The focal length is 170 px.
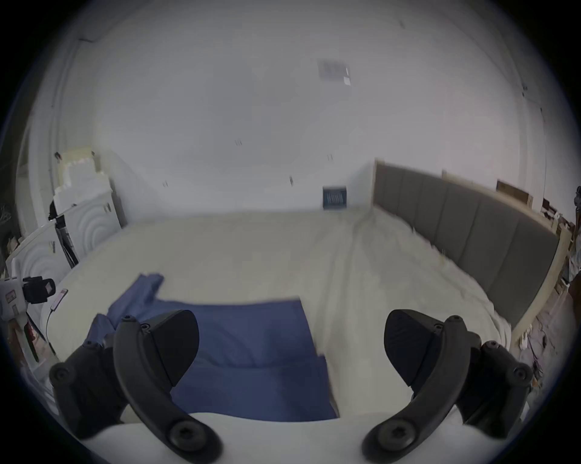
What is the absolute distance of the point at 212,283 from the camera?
49.3 centimetres

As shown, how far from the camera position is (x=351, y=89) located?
2.844ft

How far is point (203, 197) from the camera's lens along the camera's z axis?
115.0 cm

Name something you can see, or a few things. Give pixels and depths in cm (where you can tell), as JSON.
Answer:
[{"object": "shirt", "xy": [251, 344], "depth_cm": 31.5}, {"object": "grey headboard", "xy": [465, 226]}]

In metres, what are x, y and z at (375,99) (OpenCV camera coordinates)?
(0.610, -0.952, 0.891)

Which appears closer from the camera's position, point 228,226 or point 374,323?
point 374,323

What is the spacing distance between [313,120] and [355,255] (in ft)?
2.993

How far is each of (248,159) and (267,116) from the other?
1.046 ft

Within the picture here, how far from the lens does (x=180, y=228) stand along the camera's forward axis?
901 mm

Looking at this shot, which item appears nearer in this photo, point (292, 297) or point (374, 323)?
point (374, 323)

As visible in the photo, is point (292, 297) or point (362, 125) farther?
point (362, 125)

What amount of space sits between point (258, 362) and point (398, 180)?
99.4cm

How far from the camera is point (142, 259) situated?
59.1cm

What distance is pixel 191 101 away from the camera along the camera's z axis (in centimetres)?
83.9

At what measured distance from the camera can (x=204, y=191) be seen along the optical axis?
1.131 metres

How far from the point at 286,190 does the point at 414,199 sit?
80.5 cm

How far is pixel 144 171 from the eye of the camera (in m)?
1.014

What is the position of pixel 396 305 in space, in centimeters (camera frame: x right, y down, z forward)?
(28.2, 19.5, 37.4)
